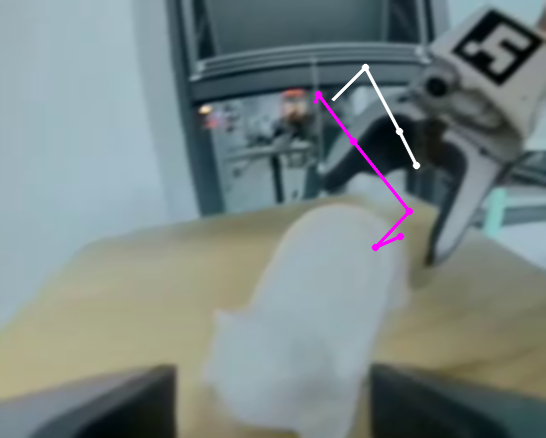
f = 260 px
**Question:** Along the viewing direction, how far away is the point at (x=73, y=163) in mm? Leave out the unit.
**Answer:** 678

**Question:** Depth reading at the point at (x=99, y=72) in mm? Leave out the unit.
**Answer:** 591

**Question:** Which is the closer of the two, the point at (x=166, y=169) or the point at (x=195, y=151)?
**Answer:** point at (x=166, y=169)

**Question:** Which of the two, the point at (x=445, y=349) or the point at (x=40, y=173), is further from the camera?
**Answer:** point at (x=40, y=173)

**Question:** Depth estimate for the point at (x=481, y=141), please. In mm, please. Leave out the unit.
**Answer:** 165

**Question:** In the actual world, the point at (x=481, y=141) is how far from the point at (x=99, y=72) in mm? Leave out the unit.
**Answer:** 834

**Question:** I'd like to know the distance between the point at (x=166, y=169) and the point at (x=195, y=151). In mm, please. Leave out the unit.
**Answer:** 219

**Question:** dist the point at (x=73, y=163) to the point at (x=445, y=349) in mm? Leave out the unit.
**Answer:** 936

